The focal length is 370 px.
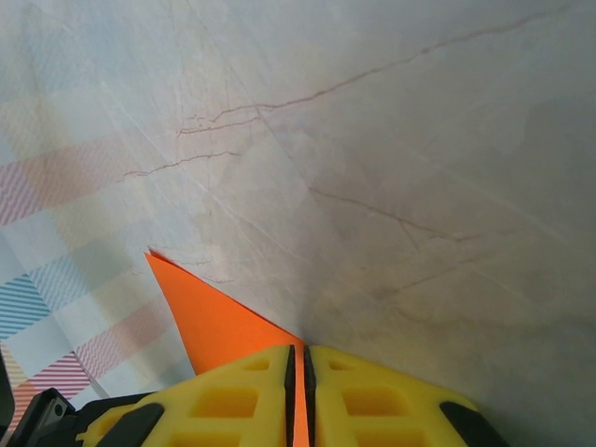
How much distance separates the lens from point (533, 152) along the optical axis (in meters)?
0.041

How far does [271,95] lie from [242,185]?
0.077 ft

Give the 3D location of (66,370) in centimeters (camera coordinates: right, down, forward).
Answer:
(-42.3, 26.8, 66.3)

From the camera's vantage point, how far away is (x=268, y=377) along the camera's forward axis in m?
0.071

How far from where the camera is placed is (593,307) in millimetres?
44

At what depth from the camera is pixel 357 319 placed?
75mm

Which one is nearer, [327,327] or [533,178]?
[533,178]

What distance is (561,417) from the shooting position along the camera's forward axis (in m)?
0.054

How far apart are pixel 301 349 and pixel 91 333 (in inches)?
14.17

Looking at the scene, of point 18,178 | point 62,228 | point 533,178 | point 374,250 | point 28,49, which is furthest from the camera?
point 18,178

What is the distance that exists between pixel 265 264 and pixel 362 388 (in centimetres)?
3.5

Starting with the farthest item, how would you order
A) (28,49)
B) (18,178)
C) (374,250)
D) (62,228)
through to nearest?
(18,178)
(62,228)
(28,49)
(374,250)

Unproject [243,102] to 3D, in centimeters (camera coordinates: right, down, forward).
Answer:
(-1.0, -2.2, 6.8)

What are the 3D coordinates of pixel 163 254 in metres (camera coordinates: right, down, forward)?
(-0.048, 0.011, 0.130)

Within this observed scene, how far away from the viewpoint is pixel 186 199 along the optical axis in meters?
0.100

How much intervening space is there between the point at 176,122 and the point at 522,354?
0.081 metres

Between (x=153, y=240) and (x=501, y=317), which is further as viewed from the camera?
(x=153, y=240)

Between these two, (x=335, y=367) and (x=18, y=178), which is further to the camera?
(x=18, y=178)

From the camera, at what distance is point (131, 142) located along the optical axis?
0.351 ft

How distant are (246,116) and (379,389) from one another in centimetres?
5.7

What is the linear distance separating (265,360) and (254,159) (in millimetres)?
43

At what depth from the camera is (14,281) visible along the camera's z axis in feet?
1.932

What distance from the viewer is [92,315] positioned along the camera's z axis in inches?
12.26
